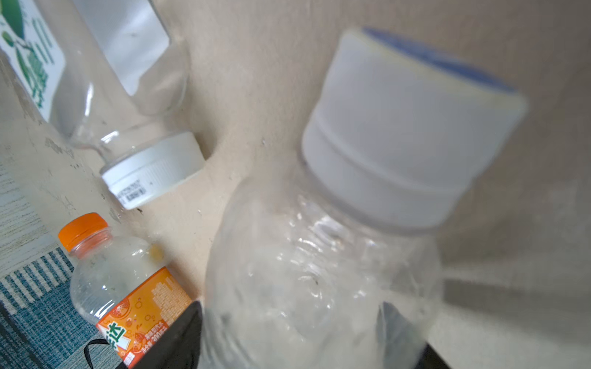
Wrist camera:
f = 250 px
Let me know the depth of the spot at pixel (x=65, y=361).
21.9 inches

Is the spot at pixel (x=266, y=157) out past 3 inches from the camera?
yes

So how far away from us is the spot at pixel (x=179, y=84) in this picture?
4.5 inches

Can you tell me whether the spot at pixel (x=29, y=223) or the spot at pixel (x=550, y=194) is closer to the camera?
the spot at pixel (x=550, y=194)

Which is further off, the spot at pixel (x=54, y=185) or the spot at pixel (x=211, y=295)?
the spot at pixel (x=54, y=185)

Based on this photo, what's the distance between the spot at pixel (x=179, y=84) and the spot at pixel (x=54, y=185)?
12.9 inches

